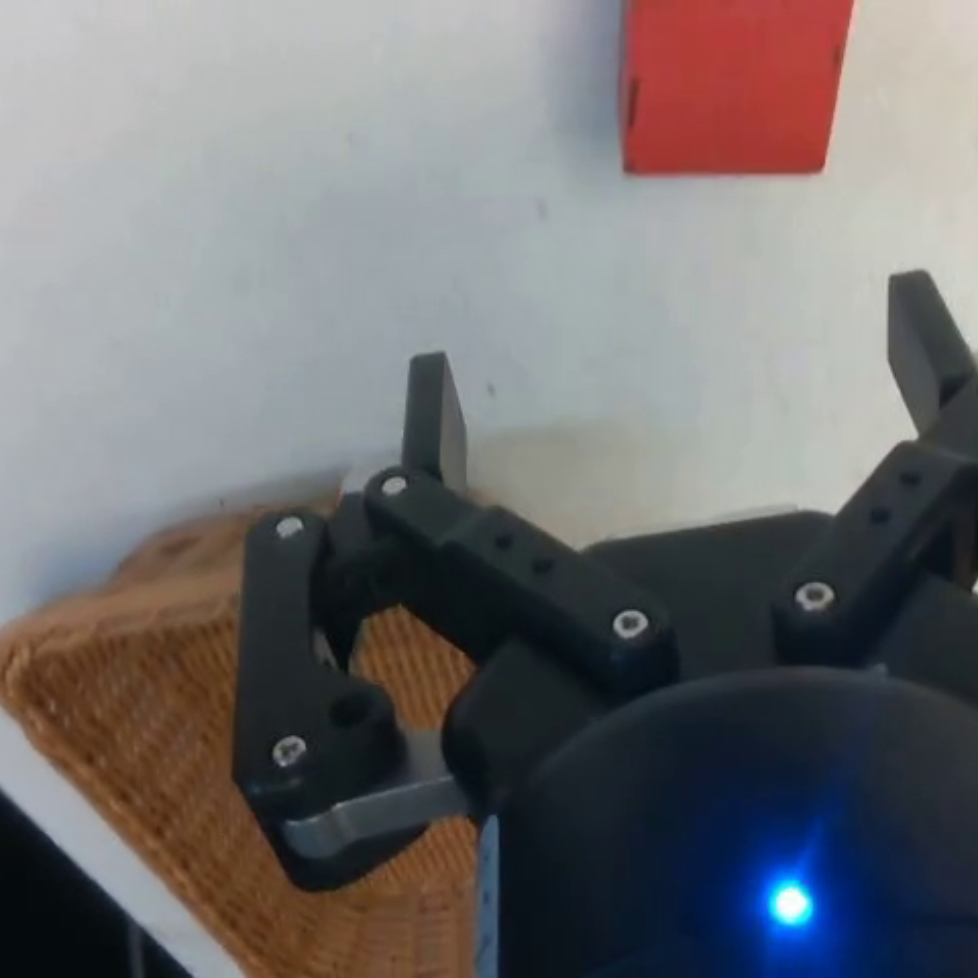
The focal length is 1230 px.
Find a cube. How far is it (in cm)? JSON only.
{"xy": [736, 82], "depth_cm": 28.6}
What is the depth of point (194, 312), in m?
0.396
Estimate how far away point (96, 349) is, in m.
0.407
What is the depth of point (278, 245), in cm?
37.8
